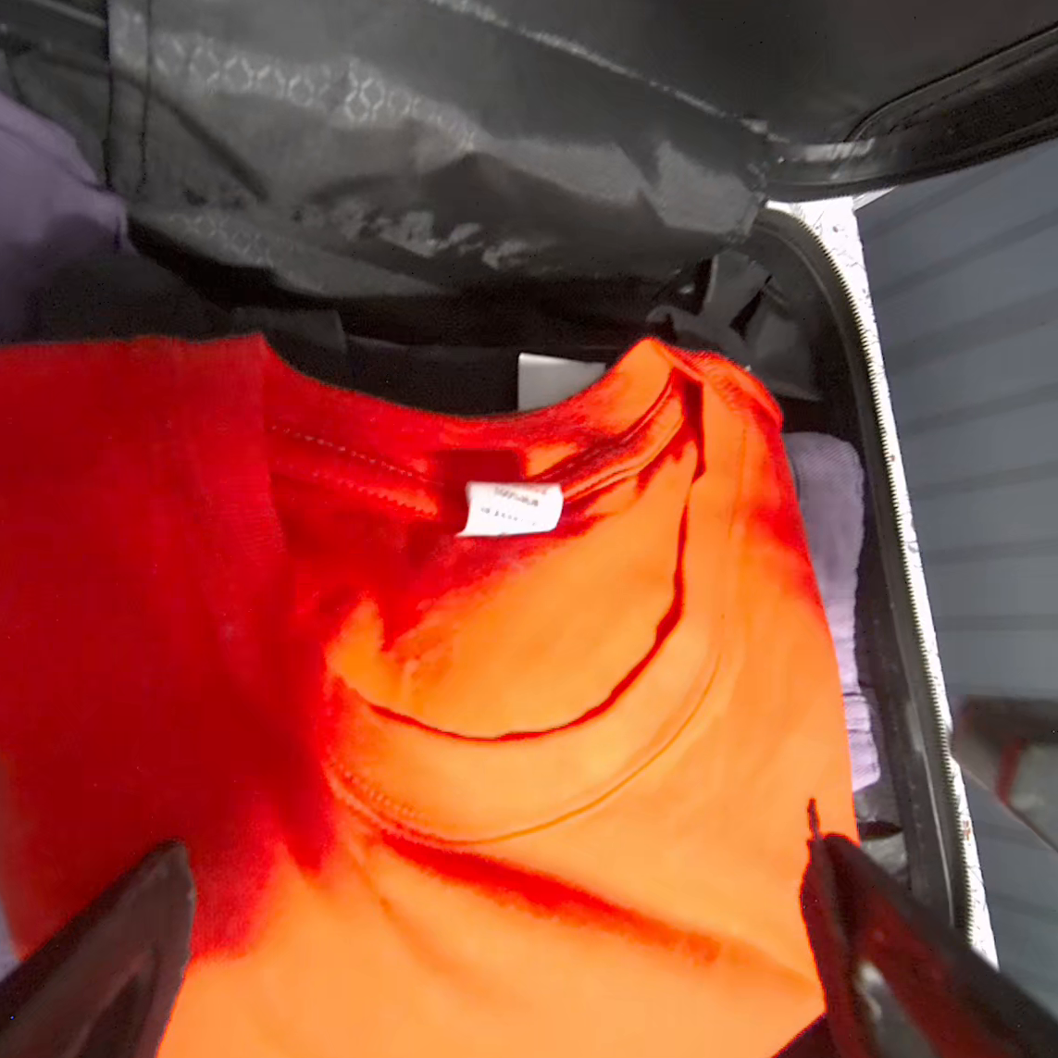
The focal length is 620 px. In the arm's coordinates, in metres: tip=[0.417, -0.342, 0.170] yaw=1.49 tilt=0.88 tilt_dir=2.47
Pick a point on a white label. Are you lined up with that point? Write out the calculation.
White label: at (506, 506)
Going straight down, the gripper lands at: (362, 816)
Offset right in the image ≈ 0.032 m
Offset up in the image ≈ 0.067 m
Image right, in the arm's axes = (cos(yaw), sin(yaw)) = (cos(1.49), sin(1.49)) = (0.081, 0.997)
Image up, in the arm's axes = (-sin(yaw), cos(yaw)) = (-0.997, 0.081)
Move = offset right * image right + offset up * image up = 0.032 * (0.081, 0.997) + 0.067 * (-0.997, 0.081) = (-0.064, 0.037) m
Goal = tip + move = (0.417, -0.342) + (-0.064, 0.037) = (0.353, -0.305) m
Length of the move = sqrt((-0.064)^2 + 0.037^2) = 0.074 m
Lined up (within 0.02 m)? 0.074 >= 0.02, so no
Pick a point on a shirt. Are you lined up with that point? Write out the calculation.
Shirt: at (481, 761)
Going straight down, the gripper lands at: (362, 816)
Offset right in the image ≈ 0.027 m
Offset up in the image ≈ 0.008 m
Image right, in the arm's axes = (cos(yaw), sin(yaw)) = (cos(1.49), sin(1.49)) = (0.081, 0.997)
Image up, in the arm's axes = (-sin(yaw), cos(yaw)) = (-0.997, 0.081)
Move = offset right * image right + offset up * image up = 0.027 * (0.081, 0.997) + 0.008 * (-0.997, 0.081) = (-0.006, 0.028) m
Goal = tip + move = (0.417, -0.342) + (-0.006, 0.028) = (0.411, -0.314) m
Length of the move = sqrt((-0.006)^2 + 0.028^2) = 0.029 m
Lined up (within 0.02 m)? 0.029 >= 0.02, so no
